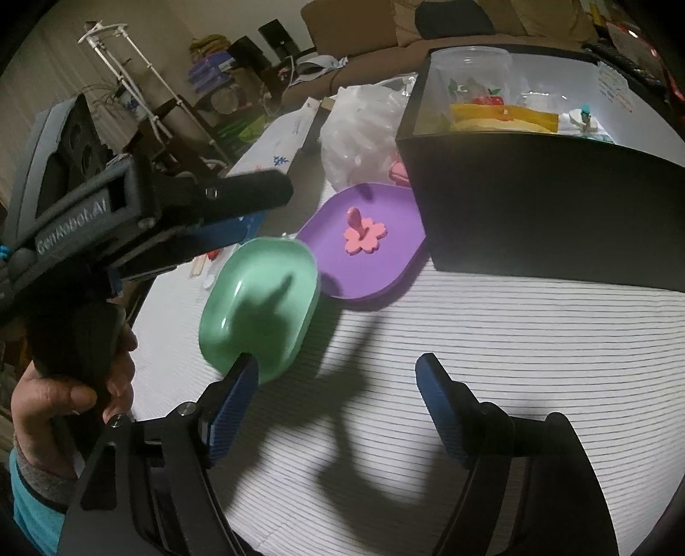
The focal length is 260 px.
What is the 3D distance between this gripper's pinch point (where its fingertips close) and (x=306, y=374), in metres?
0.082

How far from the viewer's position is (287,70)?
3.365 ft

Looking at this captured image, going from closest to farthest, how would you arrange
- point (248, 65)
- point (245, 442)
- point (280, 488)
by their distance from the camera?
point (280, 488) → point (245, 442) → point (248, 65)

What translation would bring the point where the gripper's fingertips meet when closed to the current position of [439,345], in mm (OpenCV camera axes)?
(68, 4, 37)

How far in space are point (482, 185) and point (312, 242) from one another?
18.6 centimetres

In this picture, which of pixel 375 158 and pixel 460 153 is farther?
pixel 375 158

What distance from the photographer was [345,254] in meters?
0.249

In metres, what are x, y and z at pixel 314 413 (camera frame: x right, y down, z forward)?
(-0.016, 0.094, 0.179)

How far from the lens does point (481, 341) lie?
15.4 centimetres

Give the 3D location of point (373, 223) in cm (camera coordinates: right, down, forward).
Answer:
(3.6, -6.1, 25.2)

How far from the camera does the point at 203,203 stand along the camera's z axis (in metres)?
0.093

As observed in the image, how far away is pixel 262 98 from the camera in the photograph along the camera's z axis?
1186 mm

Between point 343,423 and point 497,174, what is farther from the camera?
point 343,423

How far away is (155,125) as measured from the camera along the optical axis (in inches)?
34.47

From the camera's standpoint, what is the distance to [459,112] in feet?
0.790

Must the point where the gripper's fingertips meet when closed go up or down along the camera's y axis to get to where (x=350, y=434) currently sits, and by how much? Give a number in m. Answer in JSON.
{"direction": "down", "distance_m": 0.064}

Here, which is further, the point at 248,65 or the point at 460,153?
the point at 248,65

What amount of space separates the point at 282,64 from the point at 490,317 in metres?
1.530

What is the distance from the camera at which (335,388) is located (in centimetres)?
18.3

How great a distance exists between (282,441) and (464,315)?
0.535 ft

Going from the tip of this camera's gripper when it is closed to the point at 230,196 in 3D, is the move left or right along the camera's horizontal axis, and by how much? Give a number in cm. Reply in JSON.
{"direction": "left", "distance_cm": 4.6}

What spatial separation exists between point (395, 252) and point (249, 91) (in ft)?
6.269

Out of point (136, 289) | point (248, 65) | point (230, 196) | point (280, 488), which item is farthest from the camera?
point (248, 65)

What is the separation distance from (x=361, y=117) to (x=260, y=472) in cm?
34.0

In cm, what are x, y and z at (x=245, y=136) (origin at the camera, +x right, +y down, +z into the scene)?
(-53.5, -88.3, 133.0)

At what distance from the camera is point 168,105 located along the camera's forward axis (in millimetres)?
974

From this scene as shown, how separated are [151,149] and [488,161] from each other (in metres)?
1.552
